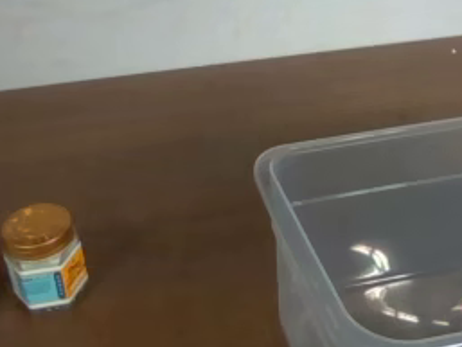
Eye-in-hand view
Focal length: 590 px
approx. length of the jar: 5.9 centimetres.
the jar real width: 4.0 centimetres.
